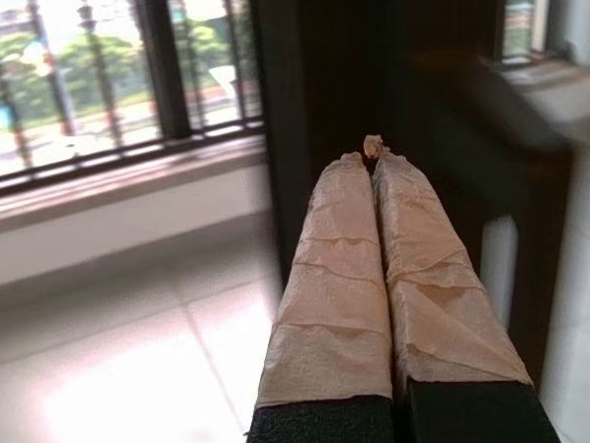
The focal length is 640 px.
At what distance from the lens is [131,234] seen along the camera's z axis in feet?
5.757

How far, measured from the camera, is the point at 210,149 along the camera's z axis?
5.959ft

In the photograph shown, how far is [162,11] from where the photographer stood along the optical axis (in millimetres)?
1544

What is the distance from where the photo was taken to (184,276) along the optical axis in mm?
1733

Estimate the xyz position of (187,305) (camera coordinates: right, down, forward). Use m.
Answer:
(-0.273, 0.212, 1.643)

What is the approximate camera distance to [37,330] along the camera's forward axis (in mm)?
1590

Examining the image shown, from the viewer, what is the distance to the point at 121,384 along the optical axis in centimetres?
144.6

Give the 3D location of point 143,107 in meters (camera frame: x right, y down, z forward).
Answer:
(-0.401, -0.304, 1.711)

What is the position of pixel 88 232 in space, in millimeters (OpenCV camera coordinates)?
(-542, 30, 1699)

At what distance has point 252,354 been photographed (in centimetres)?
150.8

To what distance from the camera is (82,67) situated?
1585 mm

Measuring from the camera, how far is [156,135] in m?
1.773

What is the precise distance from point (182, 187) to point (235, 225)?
0.211 metres

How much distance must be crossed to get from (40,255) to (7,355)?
0.896ft

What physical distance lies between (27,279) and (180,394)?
57.3 centimetres
